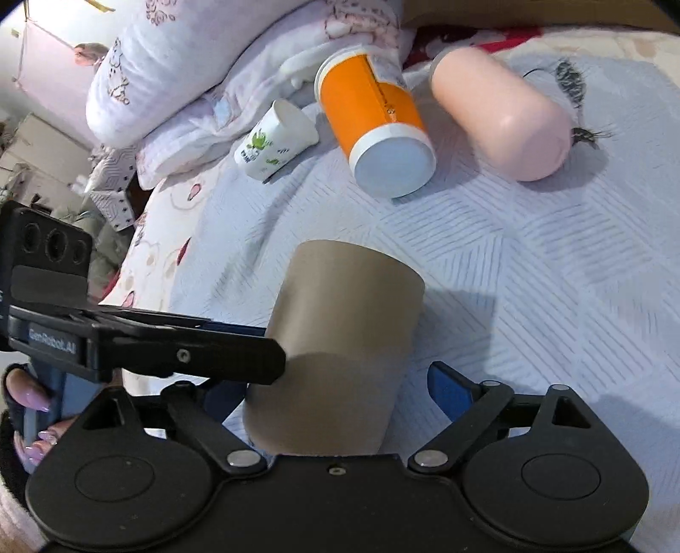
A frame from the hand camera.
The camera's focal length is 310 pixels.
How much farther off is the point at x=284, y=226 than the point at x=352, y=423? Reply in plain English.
17.9 cm farther.

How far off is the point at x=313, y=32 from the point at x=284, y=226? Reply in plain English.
roughly 22.4 cm

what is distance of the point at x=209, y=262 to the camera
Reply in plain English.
Depth: 35.9 cm.

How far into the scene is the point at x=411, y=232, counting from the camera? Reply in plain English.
I'd say 20.8 cm.

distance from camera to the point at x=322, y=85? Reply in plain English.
Estimated at 23.7 cm.

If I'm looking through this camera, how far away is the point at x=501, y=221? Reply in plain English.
Maybe 17.1 cm.

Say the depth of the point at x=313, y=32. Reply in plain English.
That's 25.6 cm.

